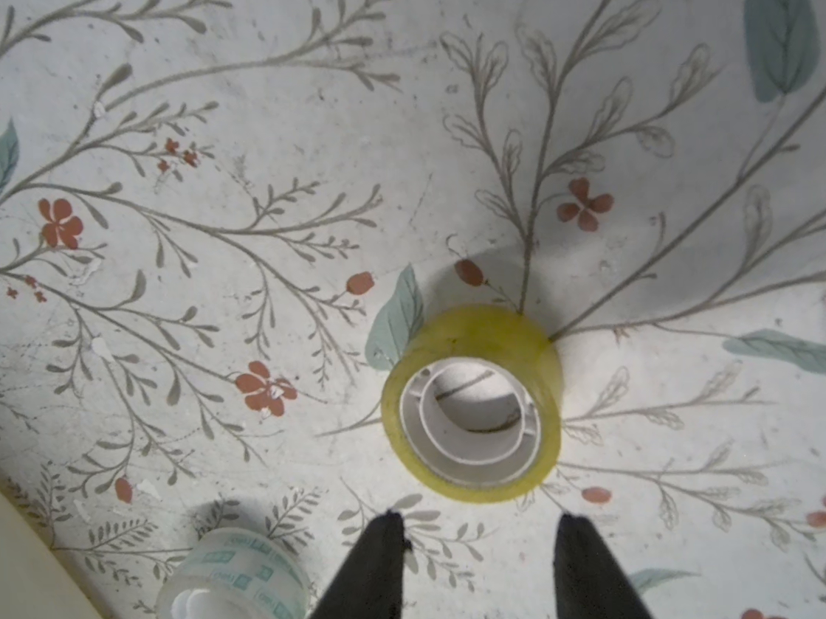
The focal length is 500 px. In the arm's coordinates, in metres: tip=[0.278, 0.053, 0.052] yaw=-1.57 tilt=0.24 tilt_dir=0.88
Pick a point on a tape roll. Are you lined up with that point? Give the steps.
Tape roll: at (473, 389)
Spot straight below the gripper: (512, 430)
Gap right in the picture ~ -0.013 m
Gap up in the picture ~ 0.001 m
Picture right, in the arm's axes = (cos(yaw), sin(yaw)) = (cos(-1.57), sin(-1.57)) = (0.001, -1.000)
Picture up, in the arm's axes = (-sin(yaw), cos(yaw)) = (1.000, 0.001)
Move = gap right * picture right + gap up * picture up = -0.013 * (0.001, -1.000) + 0.001 * (1.000, 0.001) = (0.001, 0.013) m
New position = tip + move = (0.278, 0.053) + (0.001, 0.013) = (0.279, 0.066) m
Distance to move = sqrt(0.001**2 + 0.013**2) = 0.013 m
Lined up (within 0.02 m)? 0.013 < 0.02, so yes
